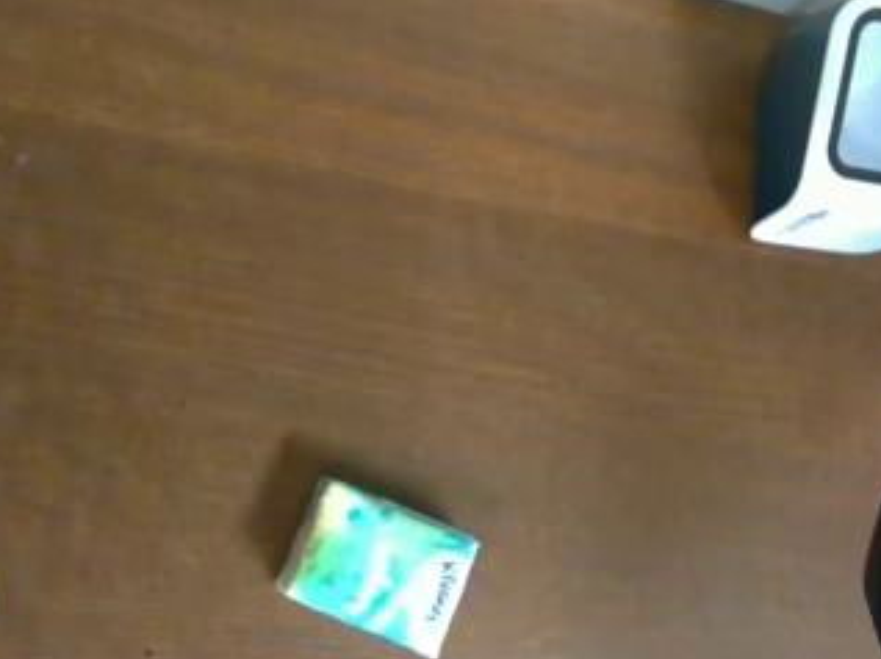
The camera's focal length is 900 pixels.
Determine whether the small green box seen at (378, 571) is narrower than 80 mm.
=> yes
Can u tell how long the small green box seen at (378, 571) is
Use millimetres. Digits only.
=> 77
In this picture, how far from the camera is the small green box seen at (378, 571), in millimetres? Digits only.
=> 388
